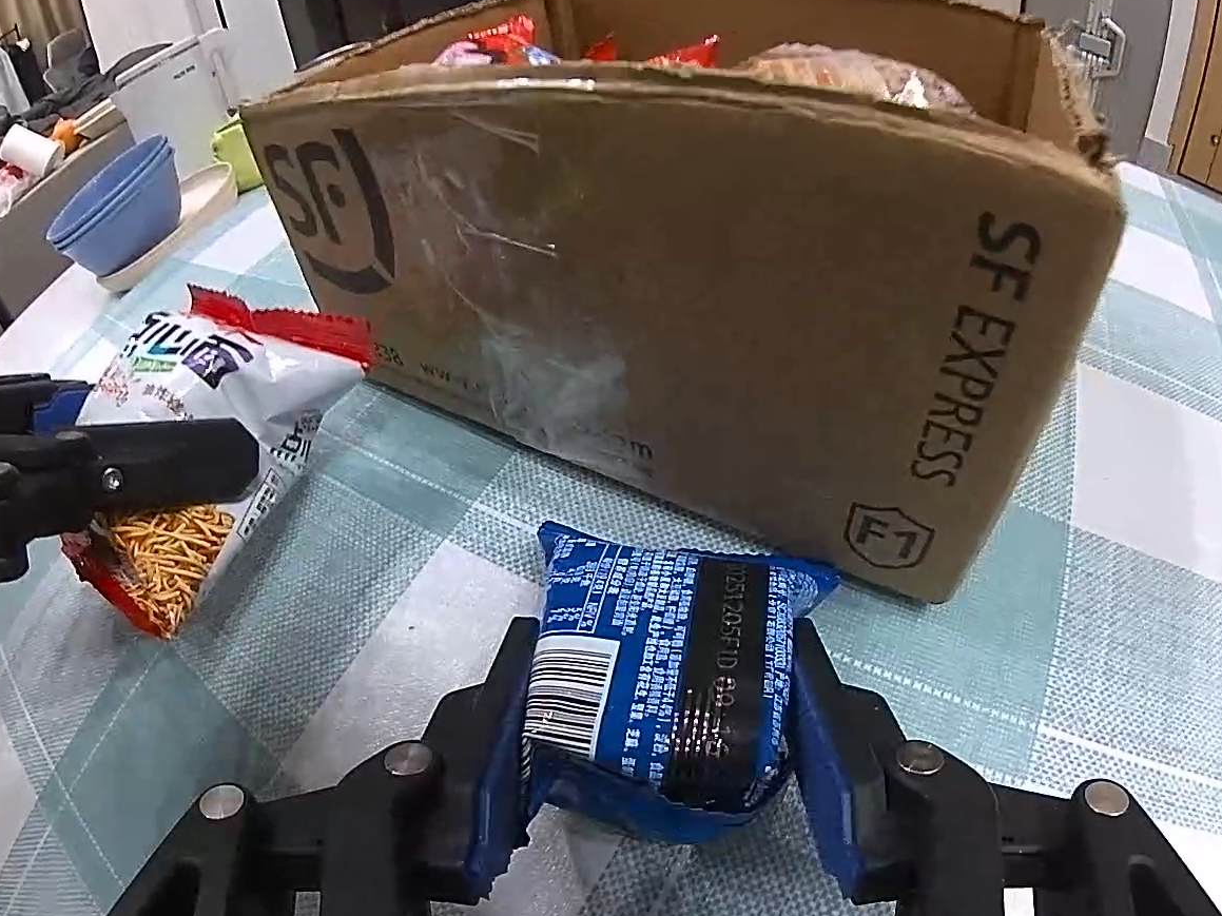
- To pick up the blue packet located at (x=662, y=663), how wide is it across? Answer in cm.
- About 4.3 cm.
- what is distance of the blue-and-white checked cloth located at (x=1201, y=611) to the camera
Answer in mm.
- Estimated at 145 mm.
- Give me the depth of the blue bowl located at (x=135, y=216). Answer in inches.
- It's about 20.4 in away.
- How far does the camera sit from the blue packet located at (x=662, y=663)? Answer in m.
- 0.105 m, roughly.
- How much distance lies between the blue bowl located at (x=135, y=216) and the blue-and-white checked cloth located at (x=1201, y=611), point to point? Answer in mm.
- Roughly 928 mm in a straight line.
